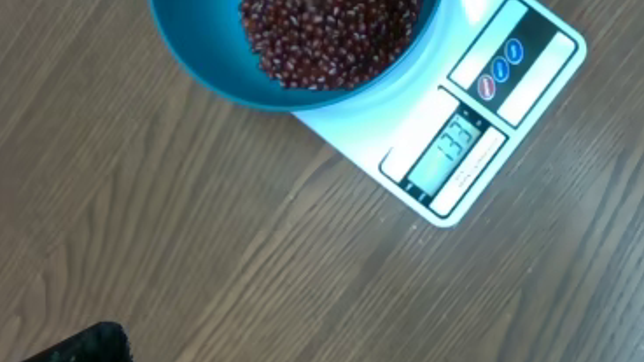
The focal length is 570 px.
Query: Who's farther from the camera here, the spot at x=44, y=60 or the spot at x=576, y=242?
Result: the spot at x=44, y=60
Query: Who's farther from the camera here, the spot at x=536, y=289 or the spot at x=153, y=250?
Result: the spot at x=153, y=250
Query: Who's farther from the camera here, the spot at x=573, y=187 or the spot at x=279, y=214?
Result: the spot at x=279, y=214
Query: Could you estimate how far the scale seen at x=506, y=76 is from the camera? In cm, please.
Result: around 34.3 centimetres
Query: depth of the spot at x=399, y=189
In cm, please.
Result: around 36.2 centimetres
